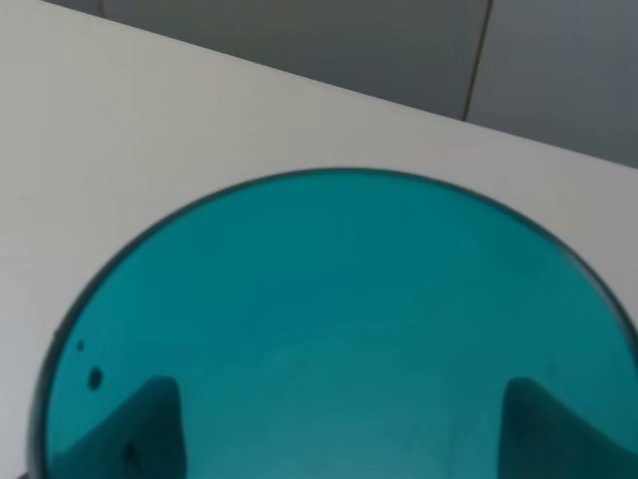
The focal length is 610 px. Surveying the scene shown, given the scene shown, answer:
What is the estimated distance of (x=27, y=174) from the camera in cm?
34.2

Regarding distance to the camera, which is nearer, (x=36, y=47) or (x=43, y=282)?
(x=43, y=282)

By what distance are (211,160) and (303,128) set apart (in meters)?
0.060

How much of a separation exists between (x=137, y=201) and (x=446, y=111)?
12.29 inches

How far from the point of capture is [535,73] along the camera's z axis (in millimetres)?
477

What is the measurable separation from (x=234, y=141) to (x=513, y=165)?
0.531ft

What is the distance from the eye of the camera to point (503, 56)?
0.481 meters

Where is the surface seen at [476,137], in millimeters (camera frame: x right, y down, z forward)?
(92, -61, 361)

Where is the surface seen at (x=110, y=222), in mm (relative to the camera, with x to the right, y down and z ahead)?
(-110, -10, 318)

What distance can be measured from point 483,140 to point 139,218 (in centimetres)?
20.1

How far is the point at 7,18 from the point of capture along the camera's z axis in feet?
1.476

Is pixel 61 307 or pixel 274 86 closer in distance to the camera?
pixel 61 307

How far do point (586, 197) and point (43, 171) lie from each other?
0.299 m

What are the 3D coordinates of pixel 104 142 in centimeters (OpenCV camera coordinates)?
(-12.8, -5.8, 36.0)

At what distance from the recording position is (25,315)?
0.280 m

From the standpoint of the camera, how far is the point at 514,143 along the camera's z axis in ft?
1.167

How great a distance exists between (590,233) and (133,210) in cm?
23.8

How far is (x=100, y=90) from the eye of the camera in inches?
15.48

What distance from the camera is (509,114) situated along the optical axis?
1.673ft

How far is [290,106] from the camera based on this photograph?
0.383 m
